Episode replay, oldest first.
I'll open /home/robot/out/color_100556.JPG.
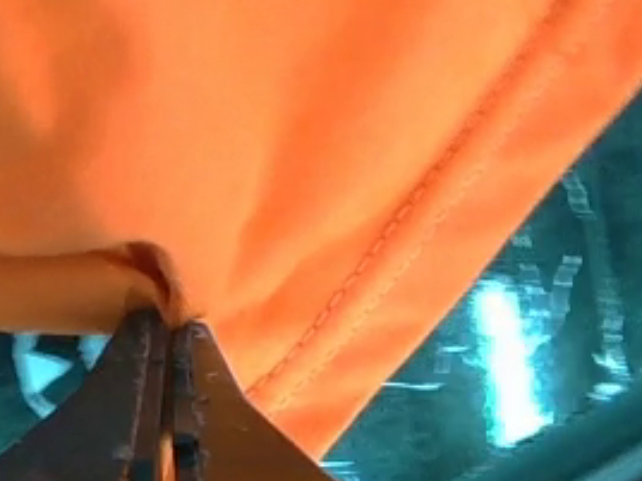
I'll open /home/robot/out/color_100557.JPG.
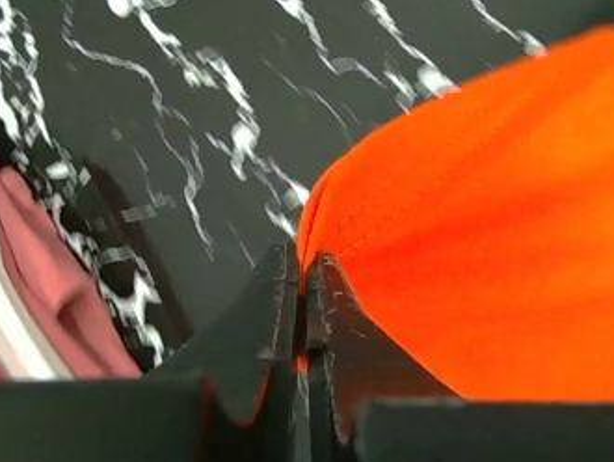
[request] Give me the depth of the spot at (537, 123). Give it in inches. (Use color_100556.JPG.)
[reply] 6.3
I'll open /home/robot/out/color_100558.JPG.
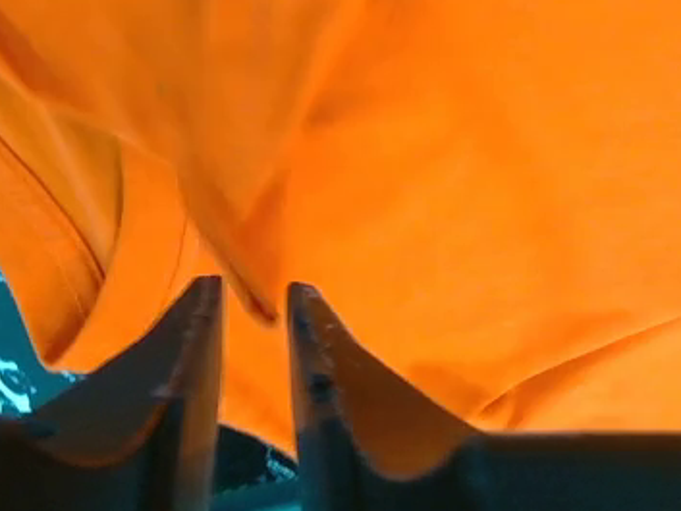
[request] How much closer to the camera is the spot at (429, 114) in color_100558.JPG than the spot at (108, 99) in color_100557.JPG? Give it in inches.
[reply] 5.3
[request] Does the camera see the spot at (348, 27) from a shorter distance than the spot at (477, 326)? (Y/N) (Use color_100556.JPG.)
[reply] Y
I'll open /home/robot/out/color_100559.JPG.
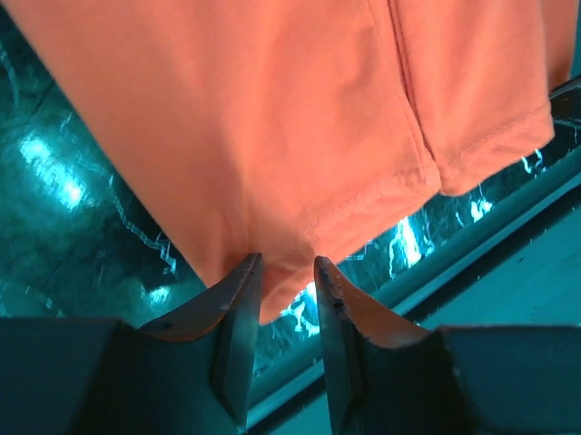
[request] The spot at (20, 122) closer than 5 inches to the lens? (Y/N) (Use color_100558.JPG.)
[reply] N
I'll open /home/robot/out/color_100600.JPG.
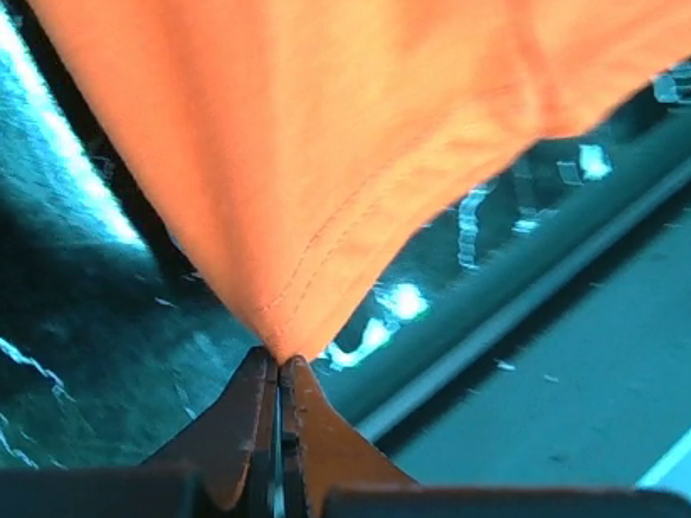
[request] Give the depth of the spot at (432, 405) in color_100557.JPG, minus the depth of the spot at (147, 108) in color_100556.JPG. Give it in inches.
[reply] -3.6
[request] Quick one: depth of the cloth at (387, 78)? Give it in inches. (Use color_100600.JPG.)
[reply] 6.4
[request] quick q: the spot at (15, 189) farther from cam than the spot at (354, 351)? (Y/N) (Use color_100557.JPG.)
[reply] Y
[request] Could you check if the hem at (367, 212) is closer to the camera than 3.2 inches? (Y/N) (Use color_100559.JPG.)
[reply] N
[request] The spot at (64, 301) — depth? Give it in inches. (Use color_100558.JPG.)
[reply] 9.1
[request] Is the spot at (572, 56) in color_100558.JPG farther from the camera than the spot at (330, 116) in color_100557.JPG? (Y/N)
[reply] N
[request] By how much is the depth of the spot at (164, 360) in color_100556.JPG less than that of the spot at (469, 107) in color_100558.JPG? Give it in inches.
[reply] 2.7
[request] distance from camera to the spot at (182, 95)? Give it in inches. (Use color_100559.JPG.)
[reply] 4.5
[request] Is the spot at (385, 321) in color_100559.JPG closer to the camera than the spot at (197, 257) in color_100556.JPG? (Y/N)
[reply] Y
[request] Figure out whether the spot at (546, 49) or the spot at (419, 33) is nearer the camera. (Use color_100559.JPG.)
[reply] spot at (419, 33)
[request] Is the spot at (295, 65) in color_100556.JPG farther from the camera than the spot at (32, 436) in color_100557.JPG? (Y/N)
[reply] Y
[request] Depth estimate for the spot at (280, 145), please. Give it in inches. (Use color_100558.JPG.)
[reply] 7.7
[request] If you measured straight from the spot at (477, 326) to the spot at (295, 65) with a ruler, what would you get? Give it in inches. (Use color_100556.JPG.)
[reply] 2.7
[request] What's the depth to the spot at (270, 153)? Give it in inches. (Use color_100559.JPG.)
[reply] 5.3
